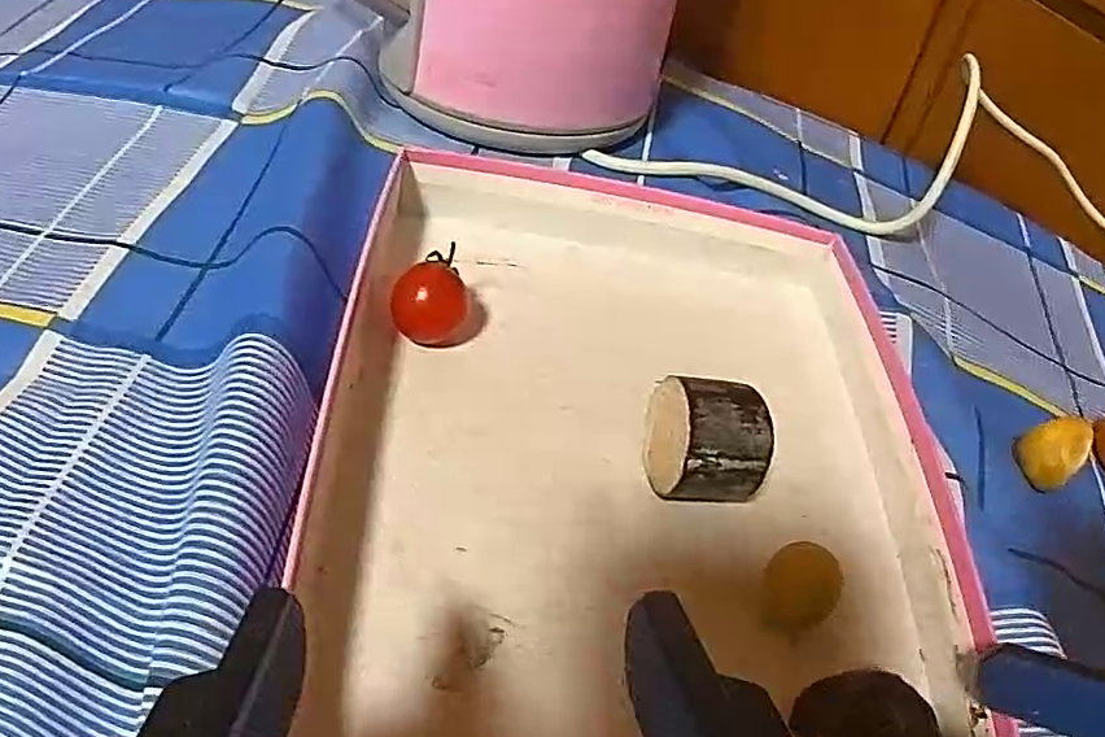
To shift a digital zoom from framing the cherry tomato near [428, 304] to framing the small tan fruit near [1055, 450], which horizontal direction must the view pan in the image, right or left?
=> right
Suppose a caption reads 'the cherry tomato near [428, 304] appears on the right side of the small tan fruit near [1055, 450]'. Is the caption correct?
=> no
